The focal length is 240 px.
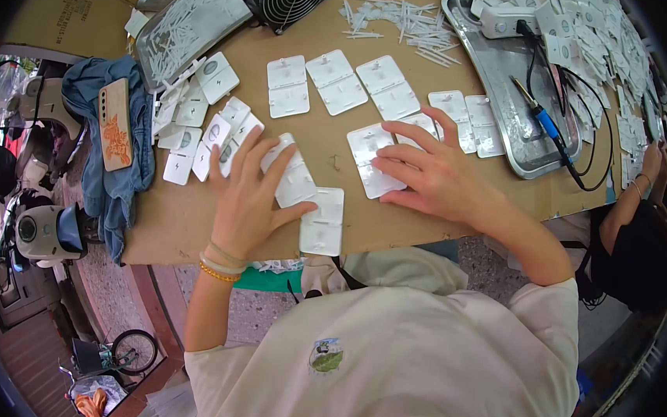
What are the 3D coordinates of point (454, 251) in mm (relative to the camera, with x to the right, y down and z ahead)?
(261, 91, 461)

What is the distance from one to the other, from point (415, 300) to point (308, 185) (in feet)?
0.714

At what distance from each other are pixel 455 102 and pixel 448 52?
0.269 ft

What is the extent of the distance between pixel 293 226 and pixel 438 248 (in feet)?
0.999

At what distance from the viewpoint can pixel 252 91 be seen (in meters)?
0.287

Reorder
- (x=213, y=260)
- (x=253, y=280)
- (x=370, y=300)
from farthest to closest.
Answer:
(x=253, y=280), (x=370, y=300), (x=213, y=260)

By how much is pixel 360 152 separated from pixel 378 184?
4.4 centimetres

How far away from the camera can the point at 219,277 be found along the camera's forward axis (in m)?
0.257

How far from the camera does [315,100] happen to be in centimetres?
28.5

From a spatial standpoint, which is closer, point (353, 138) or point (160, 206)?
point (353, 138)

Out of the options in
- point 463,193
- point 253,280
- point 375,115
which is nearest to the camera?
point 463,193

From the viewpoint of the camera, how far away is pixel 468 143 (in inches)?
10.70

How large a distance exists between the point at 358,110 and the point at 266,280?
939mm

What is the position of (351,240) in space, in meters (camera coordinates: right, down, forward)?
(0.023, 0.041, 0.308)

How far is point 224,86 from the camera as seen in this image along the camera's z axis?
0.891ft

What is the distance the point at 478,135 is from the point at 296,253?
0.295 metres

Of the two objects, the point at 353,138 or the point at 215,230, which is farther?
the point at 353,138

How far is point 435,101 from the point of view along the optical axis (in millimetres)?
269

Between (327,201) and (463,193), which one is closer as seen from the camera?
(463,193)

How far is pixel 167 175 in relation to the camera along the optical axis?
0.295 m

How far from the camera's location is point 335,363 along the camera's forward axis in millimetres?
227

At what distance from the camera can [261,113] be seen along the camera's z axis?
0.952 ft

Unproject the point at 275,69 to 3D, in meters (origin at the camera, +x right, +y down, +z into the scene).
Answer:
(-0.077, -0.191, 0.280)
